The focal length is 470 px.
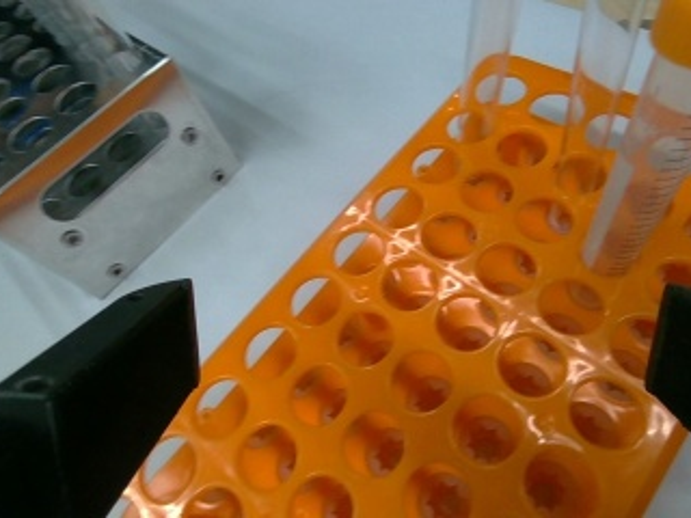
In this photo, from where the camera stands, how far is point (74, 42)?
9.01 inches

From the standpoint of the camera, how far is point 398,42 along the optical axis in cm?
28.7

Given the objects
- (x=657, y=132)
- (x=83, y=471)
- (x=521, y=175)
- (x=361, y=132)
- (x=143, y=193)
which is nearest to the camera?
(x=83, y=471)

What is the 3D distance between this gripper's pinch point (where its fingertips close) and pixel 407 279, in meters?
0.046

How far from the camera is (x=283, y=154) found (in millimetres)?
264

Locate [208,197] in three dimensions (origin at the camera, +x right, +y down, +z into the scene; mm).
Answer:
(-74, -34, 260)

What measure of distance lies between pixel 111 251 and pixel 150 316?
176 millimetres

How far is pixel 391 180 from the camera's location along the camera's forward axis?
0.176 metres

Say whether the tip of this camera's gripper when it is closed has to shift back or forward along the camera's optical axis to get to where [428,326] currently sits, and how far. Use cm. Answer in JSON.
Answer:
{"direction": "forward", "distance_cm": 3.3}

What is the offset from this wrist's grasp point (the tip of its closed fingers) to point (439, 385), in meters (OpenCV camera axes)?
(0.013, 0.031, 0.027)

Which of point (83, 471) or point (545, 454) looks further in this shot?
point (545, 454)

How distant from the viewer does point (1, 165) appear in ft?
0.643

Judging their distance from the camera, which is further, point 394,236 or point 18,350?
point 18,350

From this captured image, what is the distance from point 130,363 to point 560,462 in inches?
4.19

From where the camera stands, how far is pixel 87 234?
0.222m

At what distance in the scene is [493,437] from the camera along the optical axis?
0.427 ft

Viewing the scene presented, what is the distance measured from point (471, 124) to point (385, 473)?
0.402 feet

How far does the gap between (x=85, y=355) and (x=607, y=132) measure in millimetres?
155

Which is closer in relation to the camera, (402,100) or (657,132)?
(657,132)

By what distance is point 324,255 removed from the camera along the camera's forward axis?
16.7 centimetres

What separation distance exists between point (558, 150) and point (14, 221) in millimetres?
214

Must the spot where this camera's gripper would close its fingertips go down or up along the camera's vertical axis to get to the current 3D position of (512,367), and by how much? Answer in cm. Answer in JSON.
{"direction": "down", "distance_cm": 2.6}

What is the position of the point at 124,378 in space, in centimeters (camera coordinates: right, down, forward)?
(-3.2, 1.8, 7.1)

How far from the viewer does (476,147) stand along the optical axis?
0.173 m

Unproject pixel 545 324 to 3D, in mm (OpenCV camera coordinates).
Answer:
(59, 20, 136)

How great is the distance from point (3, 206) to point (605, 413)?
0.732 feet

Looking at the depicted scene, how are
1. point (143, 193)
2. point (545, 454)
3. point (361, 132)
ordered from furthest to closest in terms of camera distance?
point (361, 132) → point (143, 193) → point (545, 454)
